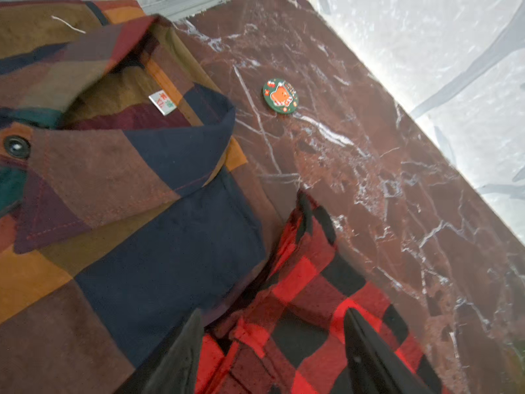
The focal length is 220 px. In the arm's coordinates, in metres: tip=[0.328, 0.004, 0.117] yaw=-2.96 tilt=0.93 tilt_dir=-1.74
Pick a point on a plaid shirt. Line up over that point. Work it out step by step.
Plaid shirt: pixel (117, 230)
Where the gripper would land: (225, 311)
Offset right in the picture ≈ -0.077 m
Offset up in the picture ≈ 0.048 m
Picture right, in the arm's axes = (cos(yaw), sin(yaw)) = (cos(-2.96), sin(-2.96)) = (-0.984, -0.181)
Picture up, in the arm's axes = (-sin(yaw), cos(yaw)) = (0.181, -0.984)
Move = offset right * picture right + offset up * picture up = -0.077 * (-0.984, -0.181) + 0.048 * (0.181, -0.984) = (0.084, -0.033) m
Target = tip + move = (0.328, 0.004) + (0.084, -0.033) = (0.412, -0.029) m
Distance to move = sqrt(0.084^2 + (-0.033)^2) = 0.090 m
Already lined up (within 0.02 m)? 0.090 >= 0.02, so no
